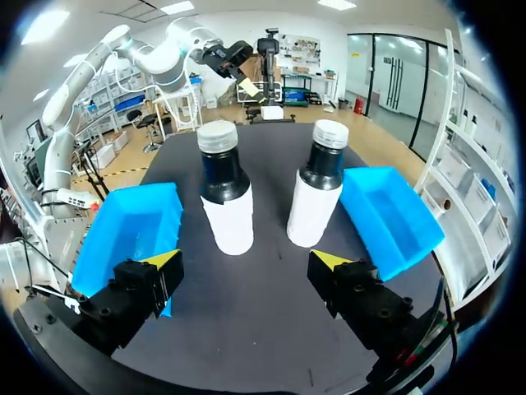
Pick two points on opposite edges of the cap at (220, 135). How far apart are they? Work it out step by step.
True size: about 3.7 cm
Edge pixels: (198, 140), (237, 133)
Apparent size = sqrt((237 - 198)^2 + (140 - 133)^2) = 40 px
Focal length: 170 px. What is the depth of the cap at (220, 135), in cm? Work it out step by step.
Depth = focal length * true size / apparent size = 170 * 3.7 / 40 = 15.7 cm
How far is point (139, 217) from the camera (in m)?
0.311
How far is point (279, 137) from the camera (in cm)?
57.8
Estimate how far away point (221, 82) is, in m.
3.361
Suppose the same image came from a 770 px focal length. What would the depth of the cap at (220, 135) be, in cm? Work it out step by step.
Depth = focal length * true size / apparent size = 770 * 3.7 / 40 = 71.2 cm
